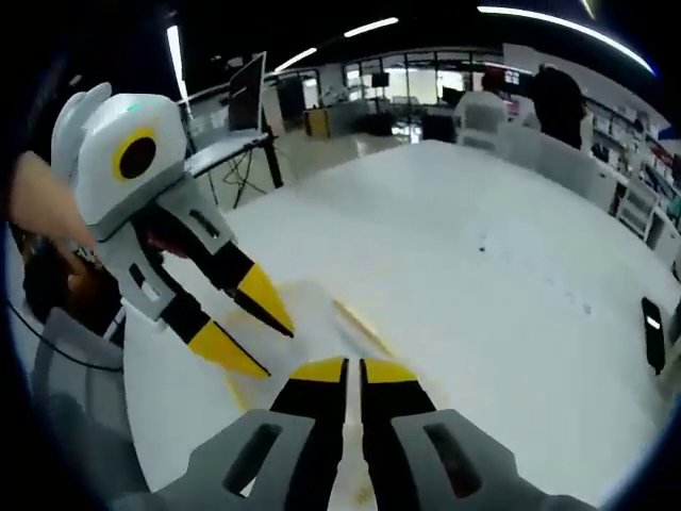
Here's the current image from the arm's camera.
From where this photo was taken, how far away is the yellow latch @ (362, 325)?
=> Approximately 0.24 metres.
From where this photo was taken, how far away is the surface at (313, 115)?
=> About 4.13 metres.
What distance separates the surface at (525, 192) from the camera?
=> Its depth is about 0.45 metres.
